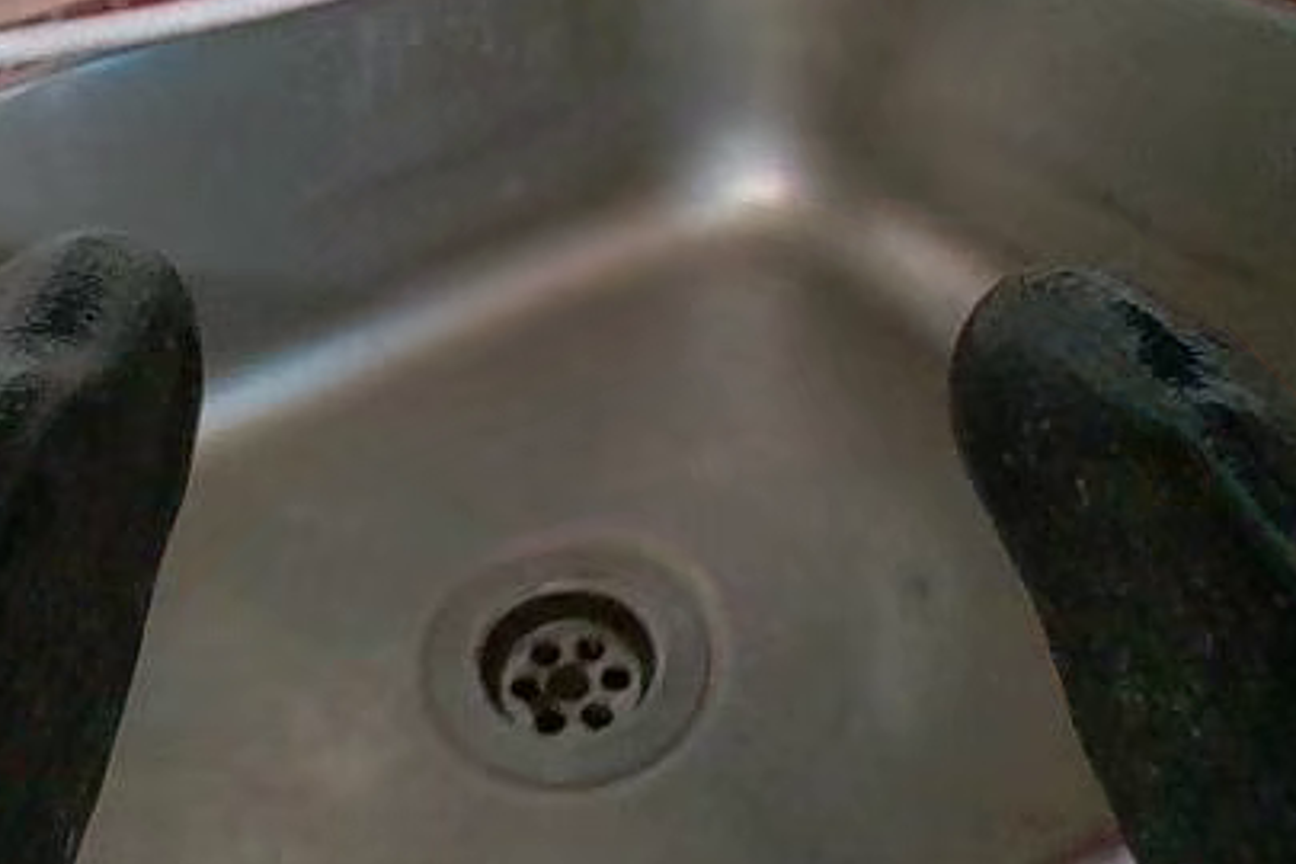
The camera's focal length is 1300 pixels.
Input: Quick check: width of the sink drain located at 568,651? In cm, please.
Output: Something like 7.6 cm.
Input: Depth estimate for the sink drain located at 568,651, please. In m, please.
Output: 0.361 m from the camera.
